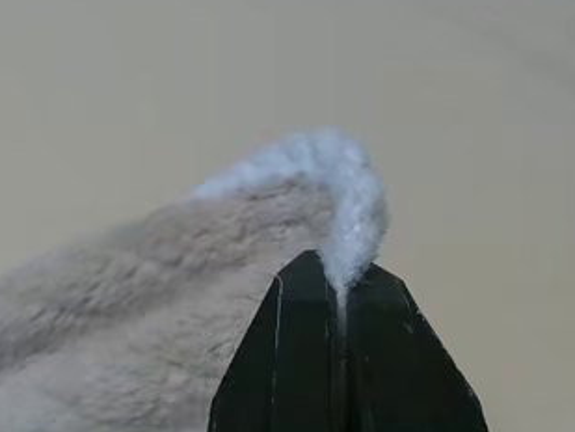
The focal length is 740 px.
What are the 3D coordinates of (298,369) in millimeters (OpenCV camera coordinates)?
(1, 20, 96)

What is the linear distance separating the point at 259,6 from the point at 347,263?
31.1 cm

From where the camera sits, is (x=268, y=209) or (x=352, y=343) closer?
(x=352, y=343)

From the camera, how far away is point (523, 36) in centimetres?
42.5

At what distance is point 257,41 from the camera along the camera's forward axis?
383 millimetres

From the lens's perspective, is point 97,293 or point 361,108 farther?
point 361,108

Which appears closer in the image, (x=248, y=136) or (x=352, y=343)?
(x=352, y=343)

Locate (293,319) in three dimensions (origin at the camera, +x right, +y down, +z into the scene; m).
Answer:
(0.001, 0.015, 0.107)

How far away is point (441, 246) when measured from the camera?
30.5 cm

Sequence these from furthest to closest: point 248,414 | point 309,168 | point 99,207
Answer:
point 99,207 → point 309,168 → point 248,414

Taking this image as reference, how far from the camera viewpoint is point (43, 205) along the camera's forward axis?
11.26 inches

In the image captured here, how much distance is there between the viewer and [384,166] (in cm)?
33.2

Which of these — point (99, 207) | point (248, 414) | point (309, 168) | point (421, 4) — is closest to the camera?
point (248, 414)

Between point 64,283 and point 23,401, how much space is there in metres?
0.033

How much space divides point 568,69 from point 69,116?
0.884ft

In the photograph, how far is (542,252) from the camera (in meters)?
0.311

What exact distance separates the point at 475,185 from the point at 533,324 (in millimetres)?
74

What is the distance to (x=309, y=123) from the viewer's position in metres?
0.344

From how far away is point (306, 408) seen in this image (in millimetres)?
89

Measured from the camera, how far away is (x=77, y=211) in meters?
0.287

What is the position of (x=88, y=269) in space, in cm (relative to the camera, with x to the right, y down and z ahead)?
(-4.7, 1.3, 17.1)

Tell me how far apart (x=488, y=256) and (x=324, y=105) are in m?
0.108
